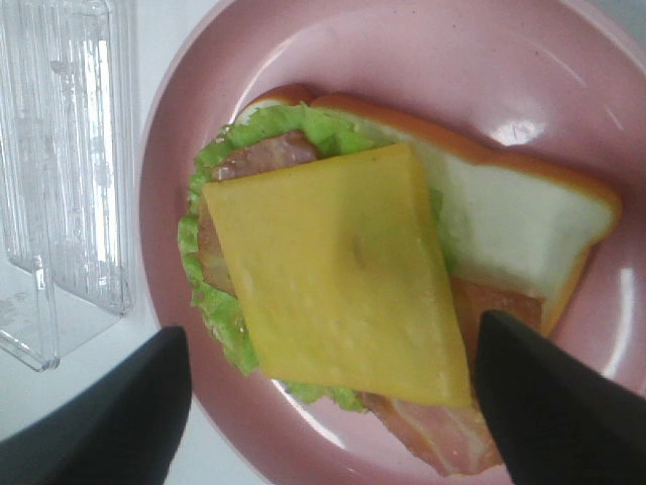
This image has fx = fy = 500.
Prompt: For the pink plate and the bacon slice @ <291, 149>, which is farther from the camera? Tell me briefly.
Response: The bacon slice is deeper.

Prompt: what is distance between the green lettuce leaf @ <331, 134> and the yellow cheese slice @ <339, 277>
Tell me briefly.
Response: Just about 1.8 in.

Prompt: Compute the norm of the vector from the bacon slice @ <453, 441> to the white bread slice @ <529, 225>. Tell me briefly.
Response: Somewhere around 3.0 in.

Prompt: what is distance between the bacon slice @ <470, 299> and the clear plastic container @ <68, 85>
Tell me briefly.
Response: My estimate is 9.1 in.

